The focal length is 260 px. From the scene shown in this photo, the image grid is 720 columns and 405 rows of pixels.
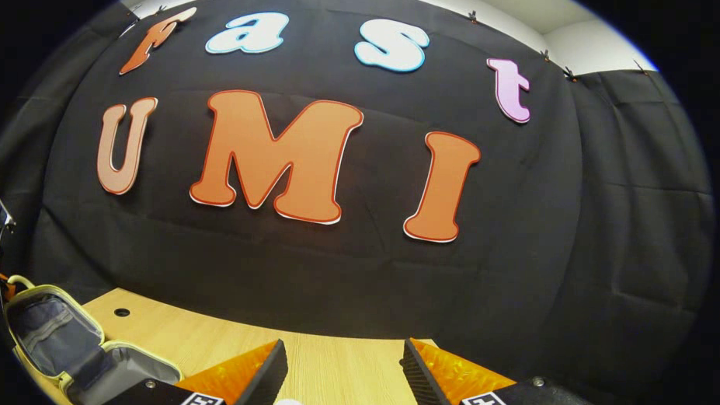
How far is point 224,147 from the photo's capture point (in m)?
0.471

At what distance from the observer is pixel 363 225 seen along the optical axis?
543mm

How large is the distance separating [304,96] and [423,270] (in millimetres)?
544

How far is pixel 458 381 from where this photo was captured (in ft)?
0.248

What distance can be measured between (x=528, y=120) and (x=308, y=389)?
101.6cm

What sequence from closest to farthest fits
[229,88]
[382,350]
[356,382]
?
[356,382], [229,88], [382,350]

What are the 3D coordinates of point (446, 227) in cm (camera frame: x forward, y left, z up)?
(58.4, -21.4, -6.4)

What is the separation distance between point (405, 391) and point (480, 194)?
0.574 m

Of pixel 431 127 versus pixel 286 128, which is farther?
pixel 431 127

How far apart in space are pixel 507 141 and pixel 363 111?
0.424 meters

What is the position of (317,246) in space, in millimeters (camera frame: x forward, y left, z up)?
(532, 93, -107)

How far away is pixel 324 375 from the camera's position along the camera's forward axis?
42.5cm

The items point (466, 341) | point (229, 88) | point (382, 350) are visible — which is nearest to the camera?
point (229, 88)

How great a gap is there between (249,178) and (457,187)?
480mm

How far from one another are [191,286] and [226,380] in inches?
23.24

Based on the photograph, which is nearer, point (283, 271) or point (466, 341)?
point (283, 271)

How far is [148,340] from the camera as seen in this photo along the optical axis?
33.1cm

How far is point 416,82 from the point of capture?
55.0 cm

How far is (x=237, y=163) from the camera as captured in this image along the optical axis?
0.478 meters

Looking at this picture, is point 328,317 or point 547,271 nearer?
point 328,317

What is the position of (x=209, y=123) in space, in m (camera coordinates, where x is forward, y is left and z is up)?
(0.463, 0.329, 0.214)

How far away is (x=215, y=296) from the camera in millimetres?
519

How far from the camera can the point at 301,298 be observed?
21.72 inches
